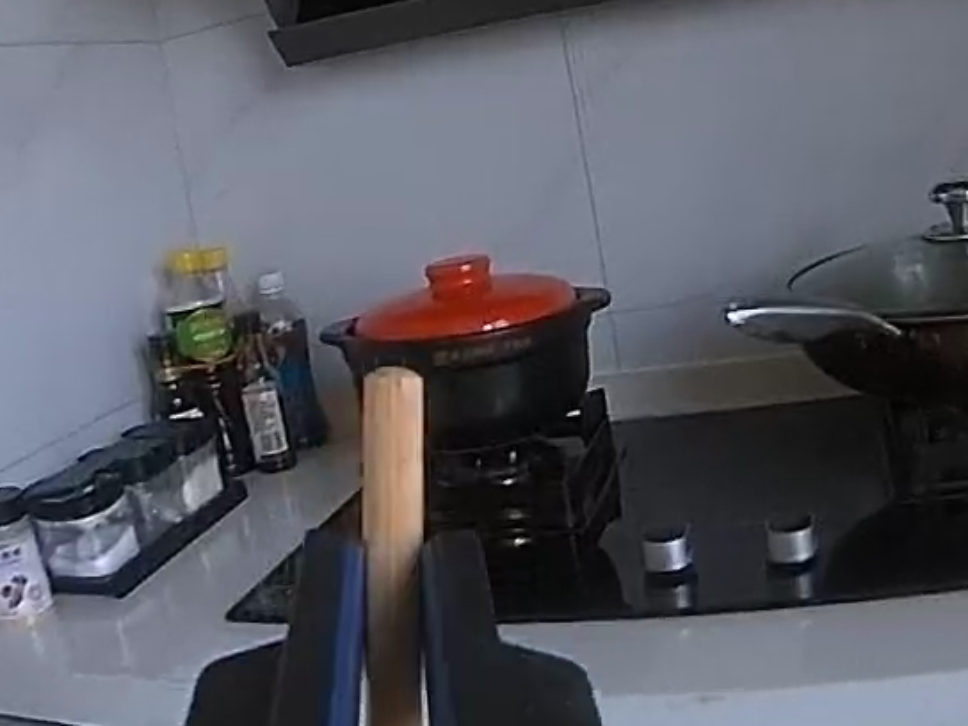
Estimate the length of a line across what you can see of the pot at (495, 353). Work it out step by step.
Real size ≈ 21.3 cm
Opposite edges: (347, 319), (587, 385)
Apparent size = sqrt((587 - 347)^2 + (385 - 319)^2) = 249 px
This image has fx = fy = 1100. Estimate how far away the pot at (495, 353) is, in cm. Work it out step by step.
Depth = focal length * real size / apparent size = 1100 * 21.3 / 249 = 94.1 cm
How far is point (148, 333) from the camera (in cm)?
121.2
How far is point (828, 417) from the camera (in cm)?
100.0
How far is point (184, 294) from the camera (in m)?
1.242
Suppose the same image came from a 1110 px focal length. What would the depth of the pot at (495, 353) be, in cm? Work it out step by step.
Depth = focal length * real size / apparent size = 1110 * 21.3 / 249 = 95.0 cm
